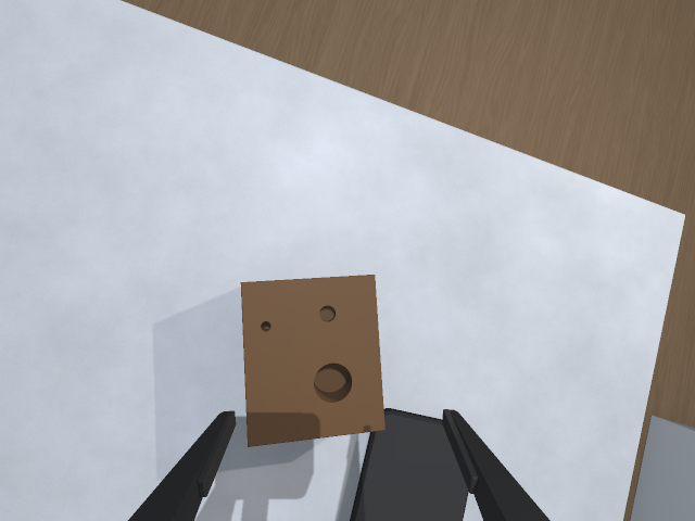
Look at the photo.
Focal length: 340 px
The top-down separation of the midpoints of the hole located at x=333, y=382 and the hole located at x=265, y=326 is 2.0 inches.
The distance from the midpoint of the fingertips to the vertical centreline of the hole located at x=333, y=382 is 0.8 inches.
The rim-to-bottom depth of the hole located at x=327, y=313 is 0.3 inches.
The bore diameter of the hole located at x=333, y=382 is 0.9 inches.
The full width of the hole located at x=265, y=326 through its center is 0.2 inches.
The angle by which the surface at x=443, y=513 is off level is 0°.
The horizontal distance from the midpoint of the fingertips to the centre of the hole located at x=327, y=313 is 0.9 inches.
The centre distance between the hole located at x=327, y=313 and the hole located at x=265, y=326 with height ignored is 1.4 inches.
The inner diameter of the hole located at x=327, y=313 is 0.4 inches.
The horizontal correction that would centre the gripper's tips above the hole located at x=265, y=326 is 1.4 inches.
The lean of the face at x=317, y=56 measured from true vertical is 90°.
